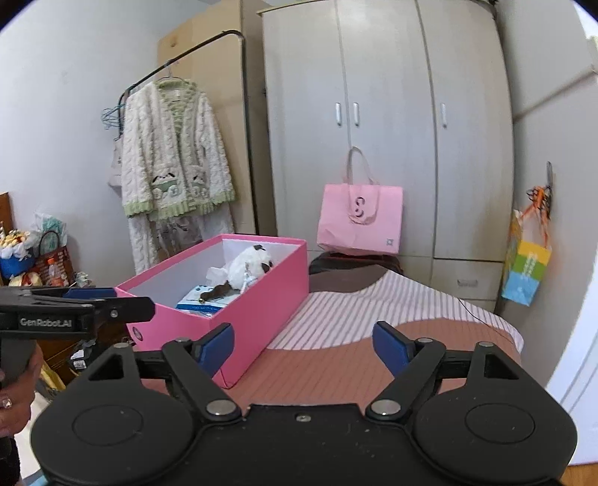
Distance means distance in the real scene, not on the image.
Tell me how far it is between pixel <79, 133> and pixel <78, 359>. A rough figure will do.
My estimate is 119cm.
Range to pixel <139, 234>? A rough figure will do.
105cm.
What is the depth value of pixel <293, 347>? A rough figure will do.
Roughly 40cm from the viewpoint.
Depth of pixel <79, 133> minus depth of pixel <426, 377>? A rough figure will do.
I'd say 99cm.
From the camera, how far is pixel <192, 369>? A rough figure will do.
The camera is 7cm from pixel <192, 369>.
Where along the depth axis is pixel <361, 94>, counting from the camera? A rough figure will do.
Looks like 95cm.
